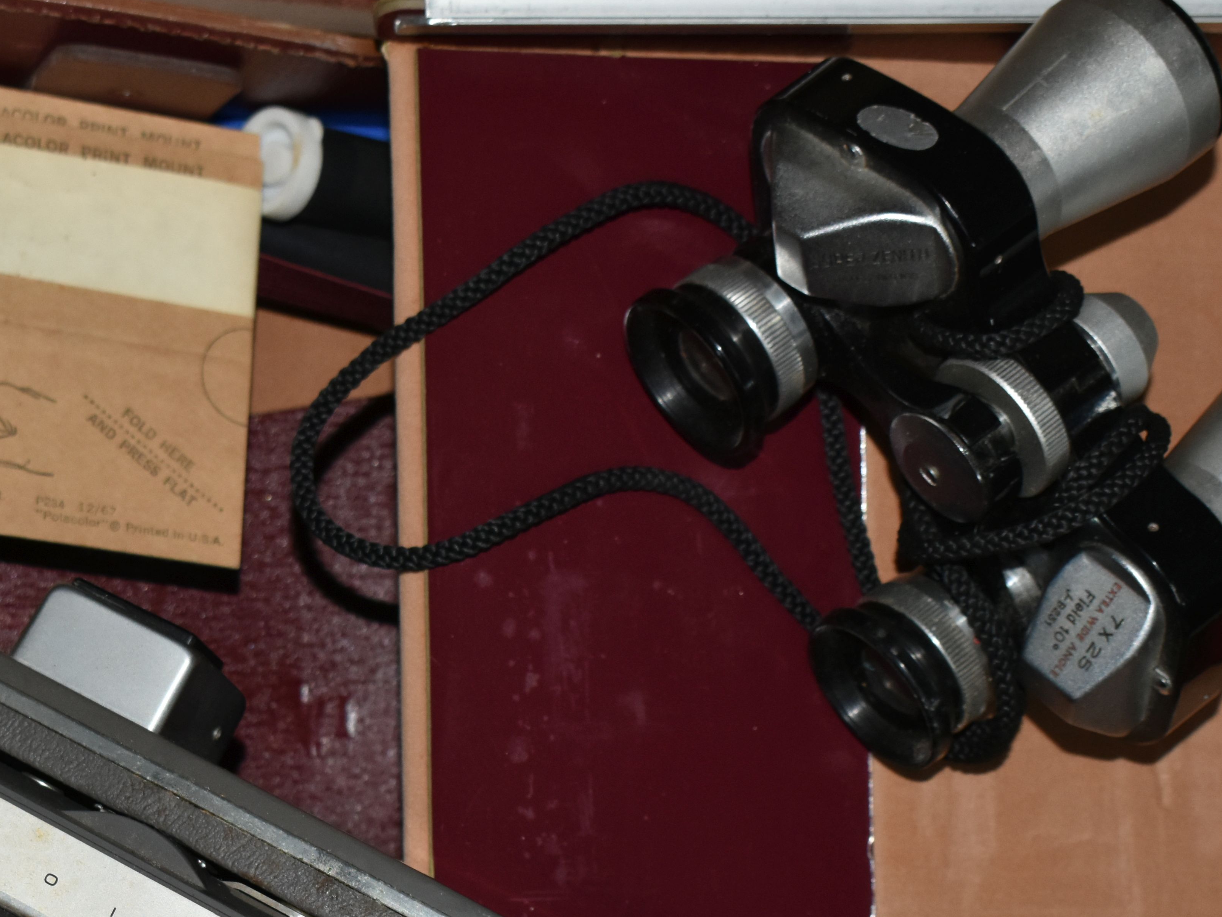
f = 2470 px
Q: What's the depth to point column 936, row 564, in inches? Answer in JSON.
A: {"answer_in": 16.8}
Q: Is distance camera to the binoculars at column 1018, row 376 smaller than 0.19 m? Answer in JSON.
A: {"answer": false}
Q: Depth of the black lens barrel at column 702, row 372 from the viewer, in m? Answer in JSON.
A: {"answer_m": 0.437}
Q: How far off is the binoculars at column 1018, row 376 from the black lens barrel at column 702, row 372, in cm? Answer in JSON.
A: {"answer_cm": 5.9}
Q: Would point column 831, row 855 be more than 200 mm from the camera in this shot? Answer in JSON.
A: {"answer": true}
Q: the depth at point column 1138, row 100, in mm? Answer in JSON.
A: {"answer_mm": 401}
